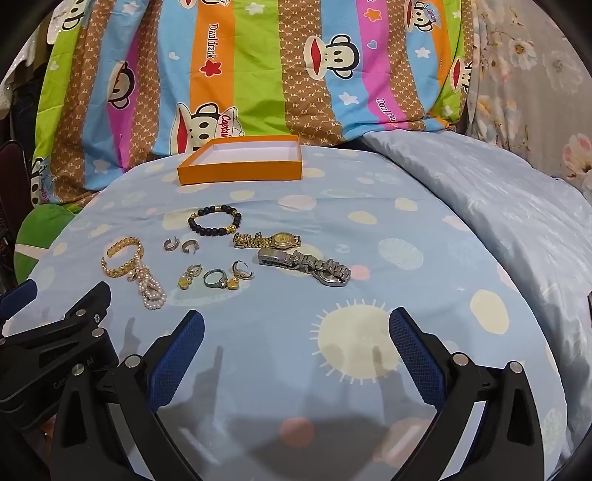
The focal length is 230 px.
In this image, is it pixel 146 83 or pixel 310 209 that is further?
pixel 146 83

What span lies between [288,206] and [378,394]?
0.229 meters

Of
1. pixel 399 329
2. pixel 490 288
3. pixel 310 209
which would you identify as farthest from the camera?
pixel 310 209

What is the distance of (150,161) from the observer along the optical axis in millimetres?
483

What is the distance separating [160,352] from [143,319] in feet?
0.361

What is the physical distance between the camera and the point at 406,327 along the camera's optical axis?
9.2 centimetres

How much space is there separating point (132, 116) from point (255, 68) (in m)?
0.431

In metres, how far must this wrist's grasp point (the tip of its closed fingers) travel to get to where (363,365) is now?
0.058

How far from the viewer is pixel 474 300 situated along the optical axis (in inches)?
6.54

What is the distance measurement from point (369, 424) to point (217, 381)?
0.317 feet

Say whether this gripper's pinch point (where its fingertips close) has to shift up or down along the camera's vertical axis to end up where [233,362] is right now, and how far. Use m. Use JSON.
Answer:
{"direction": "down", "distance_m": 0.037}

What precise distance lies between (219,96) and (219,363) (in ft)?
2.209

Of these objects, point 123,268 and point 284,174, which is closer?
point 123,268

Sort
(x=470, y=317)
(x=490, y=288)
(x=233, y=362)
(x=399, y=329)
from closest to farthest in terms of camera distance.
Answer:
1. (x=399, y=329)
2. (x=233, y=362)
3. (x=470, y=317)
4. (x=490, y=288)

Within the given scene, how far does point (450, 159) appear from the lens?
0.419m

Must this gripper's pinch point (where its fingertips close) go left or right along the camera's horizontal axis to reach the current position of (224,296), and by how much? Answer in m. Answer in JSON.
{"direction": "left", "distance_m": 0.059}

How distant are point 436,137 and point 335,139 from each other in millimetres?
373

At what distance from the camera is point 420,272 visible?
0.638ft

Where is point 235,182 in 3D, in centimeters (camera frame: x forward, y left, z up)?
(34.3, 9.9, 10.5)

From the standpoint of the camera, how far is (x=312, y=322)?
15.8 cm

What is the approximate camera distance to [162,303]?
164 millimetres

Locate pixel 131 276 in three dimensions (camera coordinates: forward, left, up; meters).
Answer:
(0.183, 0.164, -0.027)

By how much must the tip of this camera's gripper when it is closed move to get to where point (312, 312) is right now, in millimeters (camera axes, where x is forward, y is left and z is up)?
(36, -10, -10)

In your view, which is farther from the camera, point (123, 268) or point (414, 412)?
point (123, 268)

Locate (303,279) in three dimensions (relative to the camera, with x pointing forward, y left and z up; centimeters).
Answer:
(19.0, -0.5, -2.5)

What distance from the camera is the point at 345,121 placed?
552 millimetres

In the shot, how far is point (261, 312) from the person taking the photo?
0.537 feet
